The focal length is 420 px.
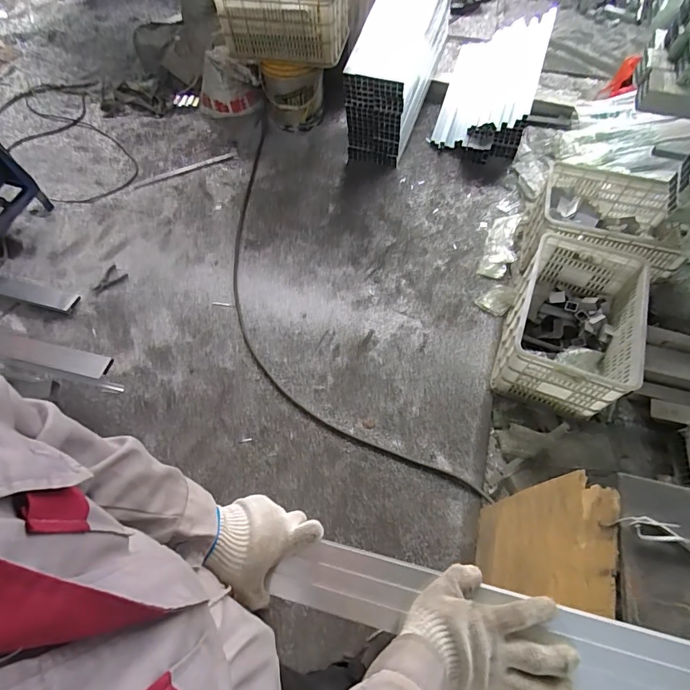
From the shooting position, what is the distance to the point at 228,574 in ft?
1.625

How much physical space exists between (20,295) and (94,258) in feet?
0.985

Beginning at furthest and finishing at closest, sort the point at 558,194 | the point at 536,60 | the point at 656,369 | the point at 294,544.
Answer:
the point at 536,60
the point at 558,194
the point at 656,369
the point at 294,544

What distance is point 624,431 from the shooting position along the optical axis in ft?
4.449

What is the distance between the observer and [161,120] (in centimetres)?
215.3

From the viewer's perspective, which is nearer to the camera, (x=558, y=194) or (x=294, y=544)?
(x=294, y=544)

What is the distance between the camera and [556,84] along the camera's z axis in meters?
2.161

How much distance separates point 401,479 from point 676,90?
58.88 inches

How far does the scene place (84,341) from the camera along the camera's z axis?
62.43 inches

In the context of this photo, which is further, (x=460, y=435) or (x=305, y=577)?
(x=460, y=435)

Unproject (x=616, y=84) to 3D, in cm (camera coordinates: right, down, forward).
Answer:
(135.7, -129.9, 206.2)

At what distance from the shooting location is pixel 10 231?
186.0cm

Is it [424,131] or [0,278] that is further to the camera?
[424,131]

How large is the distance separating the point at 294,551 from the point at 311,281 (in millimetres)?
1249

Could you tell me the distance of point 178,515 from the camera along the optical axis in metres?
0.462

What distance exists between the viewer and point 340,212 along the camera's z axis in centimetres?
182.4

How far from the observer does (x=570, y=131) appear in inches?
77.79

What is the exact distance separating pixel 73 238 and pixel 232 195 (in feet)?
2.324

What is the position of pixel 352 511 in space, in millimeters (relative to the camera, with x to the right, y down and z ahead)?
(25, 526, 1320)

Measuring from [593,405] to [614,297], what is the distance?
46.0cm

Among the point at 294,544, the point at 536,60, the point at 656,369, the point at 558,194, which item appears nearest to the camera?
the point at 294,544

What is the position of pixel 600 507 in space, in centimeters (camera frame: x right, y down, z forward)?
(37.8, 24.0, 61.4)

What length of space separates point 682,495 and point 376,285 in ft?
4.054
